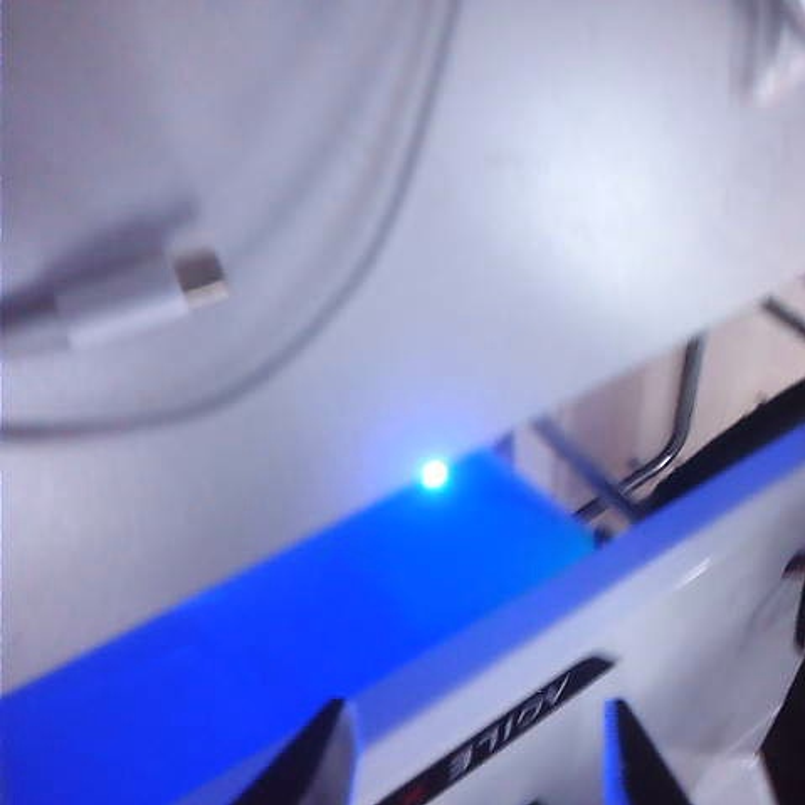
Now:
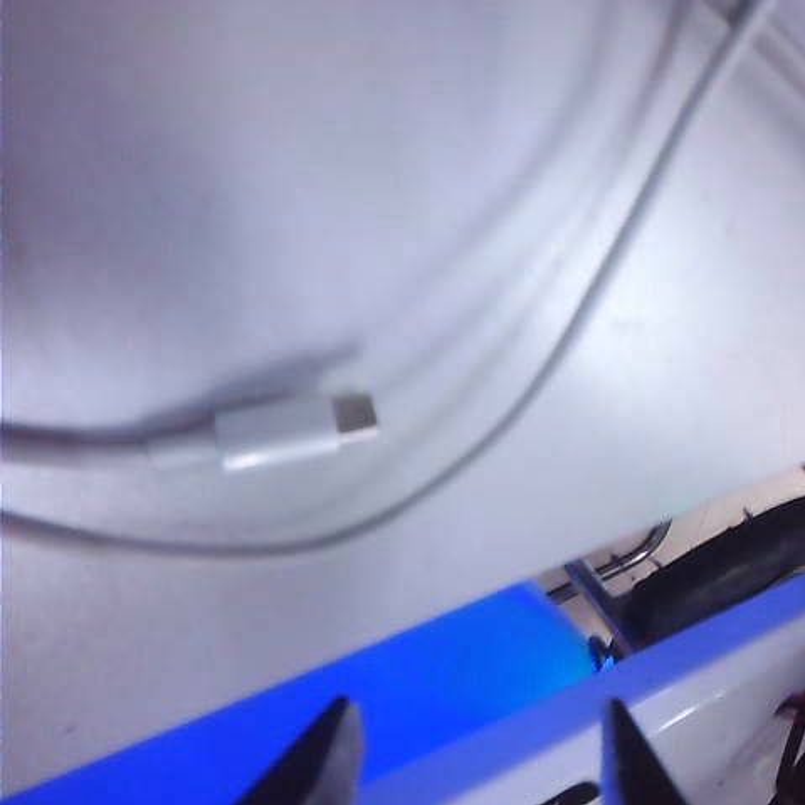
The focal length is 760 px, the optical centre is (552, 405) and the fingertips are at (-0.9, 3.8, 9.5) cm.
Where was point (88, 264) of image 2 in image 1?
out of view
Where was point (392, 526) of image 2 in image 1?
[271, 387]
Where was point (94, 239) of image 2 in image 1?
out of view
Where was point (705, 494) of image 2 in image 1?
[656, 340]
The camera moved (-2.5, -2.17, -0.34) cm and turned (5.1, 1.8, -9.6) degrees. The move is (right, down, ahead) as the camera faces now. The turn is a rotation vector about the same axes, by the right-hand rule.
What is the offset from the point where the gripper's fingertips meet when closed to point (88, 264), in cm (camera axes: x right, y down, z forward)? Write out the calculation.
Same point in image 1: out of view, so can't triangulate
Depth ≈ 9.9 cm
Right of the camera = (x − centre x) × depth ÷ focal length = (88 − 552) × 9.9 ÷ 760 = -6.0 cm
Down from the camera = (y − centre y) × depth ÷ focal length = (264 − 405) × 9.9 ÷ 760 = -1.8 cm
From the fingertips = (right, down, depth) − fingertips = (-6.0, -1.8, 9.9) − (-0.9, 3.8, 9.5) = (-5.1, -5.6, 0.4) cm
Is that point where the fingertips would close? no
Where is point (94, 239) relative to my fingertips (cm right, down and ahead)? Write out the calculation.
Same point in image 1: out of view, so can't triangulate
Depth ≈ 9.7 cm
Right of the camera = (x − centre x) × depth ÷ focal length = (94 − 552) × 9.7 ÷ 760 = -5.8 cm
Down from the camera = (y − centre y) × depth ÷ focal length = (239 − 405) × 9.7 ÷ 760 = -2.1 cm
From the fingertips = (right, down, depth) − fingertips = (-5.8, -2.1, 9.7) − (-0.9, 3.8, 9.5) = (-4.9, -5.9, 0.2) cm
Is that point where the fingertips would close? no
